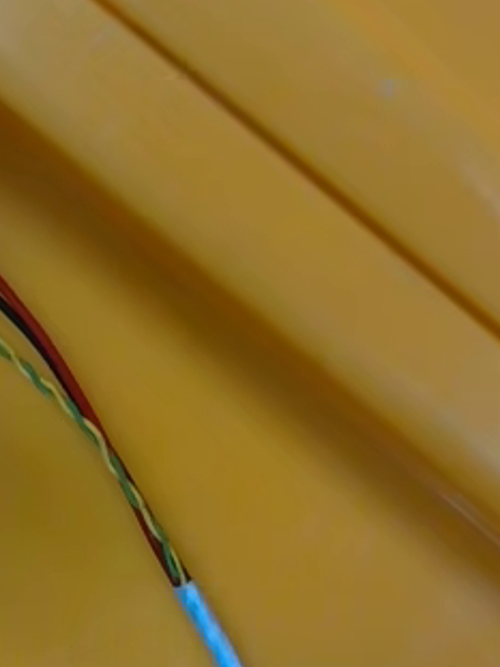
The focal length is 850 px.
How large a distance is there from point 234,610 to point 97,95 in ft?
0.362

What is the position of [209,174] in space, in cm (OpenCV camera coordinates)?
(-0.5, -1.8, 9.5)

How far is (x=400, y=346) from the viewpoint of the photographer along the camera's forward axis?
0.099 metres

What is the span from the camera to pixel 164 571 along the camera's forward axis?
164mm

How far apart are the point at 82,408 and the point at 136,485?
1.8cm

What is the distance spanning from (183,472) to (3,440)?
0.036 m

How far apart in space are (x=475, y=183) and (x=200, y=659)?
0.369 ft

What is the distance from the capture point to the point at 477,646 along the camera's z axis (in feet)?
0.561

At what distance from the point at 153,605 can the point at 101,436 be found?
0.036 metres

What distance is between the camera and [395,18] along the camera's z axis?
158mm

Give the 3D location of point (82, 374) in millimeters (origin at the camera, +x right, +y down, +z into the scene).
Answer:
(-32, 8, 160)

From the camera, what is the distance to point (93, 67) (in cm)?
9.3

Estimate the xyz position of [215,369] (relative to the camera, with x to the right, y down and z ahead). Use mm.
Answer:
(-7, 7, 162)

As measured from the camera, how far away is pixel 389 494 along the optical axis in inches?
6.56

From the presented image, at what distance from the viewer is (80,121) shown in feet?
0.307

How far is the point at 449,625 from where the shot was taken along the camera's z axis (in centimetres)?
17.0

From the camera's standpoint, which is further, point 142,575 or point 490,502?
point 142,575

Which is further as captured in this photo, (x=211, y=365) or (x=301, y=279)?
(x=211, y=365)

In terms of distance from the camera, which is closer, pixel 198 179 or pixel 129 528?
pixel 198 179

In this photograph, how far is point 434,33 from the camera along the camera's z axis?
0.158 meters

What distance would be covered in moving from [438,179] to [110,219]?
0.251ft
